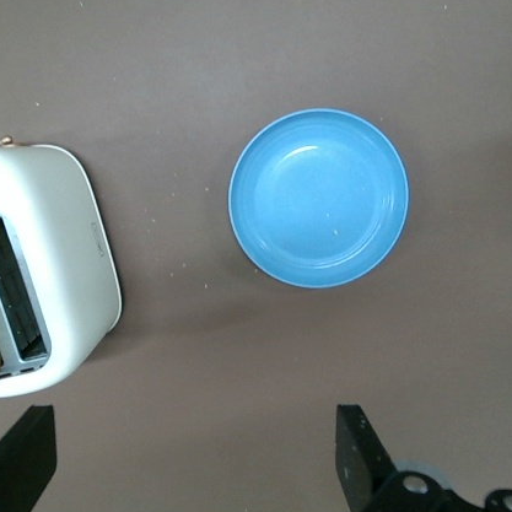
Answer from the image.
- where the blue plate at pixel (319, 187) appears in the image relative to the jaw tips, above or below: Above
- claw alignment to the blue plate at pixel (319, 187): 11.4cm right, then 8.3cm up
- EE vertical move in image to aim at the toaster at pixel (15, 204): Up
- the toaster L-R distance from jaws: 16.8cm left
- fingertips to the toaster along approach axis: 23.9cm
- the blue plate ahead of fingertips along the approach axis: 38.6cm
